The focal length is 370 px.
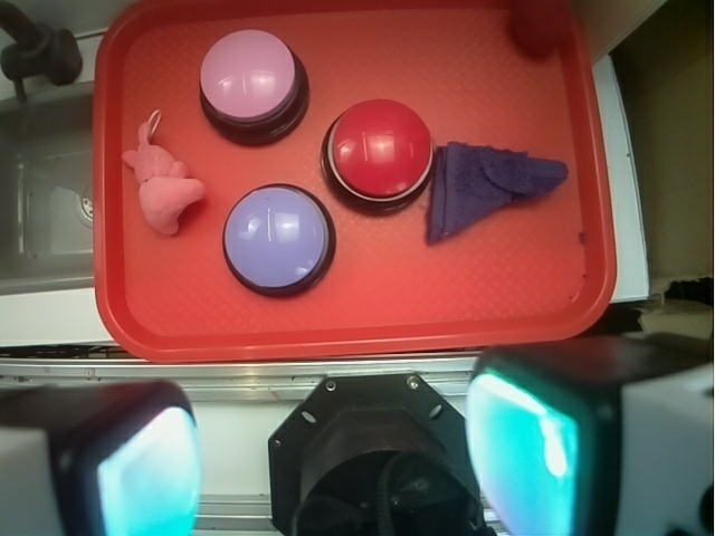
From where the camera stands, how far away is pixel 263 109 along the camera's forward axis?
256 mm

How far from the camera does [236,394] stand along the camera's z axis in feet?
0.900

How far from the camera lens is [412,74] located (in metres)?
0.292

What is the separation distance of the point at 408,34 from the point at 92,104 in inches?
10.51

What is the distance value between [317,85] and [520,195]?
0.588 feet

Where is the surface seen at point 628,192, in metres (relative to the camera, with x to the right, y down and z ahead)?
(0.245, -0.069, 0.295)

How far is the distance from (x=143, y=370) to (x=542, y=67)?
40.7 cm

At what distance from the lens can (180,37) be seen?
0.290 metres

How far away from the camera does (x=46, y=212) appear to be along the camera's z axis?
0.282 m

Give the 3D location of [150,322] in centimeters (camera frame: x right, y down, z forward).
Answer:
(-14.5, 3.7, 27.8)

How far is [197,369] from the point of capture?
0.275 metres

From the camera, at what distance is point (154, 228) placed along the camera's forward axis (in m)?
0.270

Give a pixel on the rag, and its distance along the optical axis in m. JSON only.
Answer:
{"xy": [486, 185], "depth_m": 0.270}

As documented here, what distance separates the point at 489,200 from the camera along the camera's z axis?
27.2 cm

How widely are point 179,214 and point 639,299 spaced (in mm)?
375
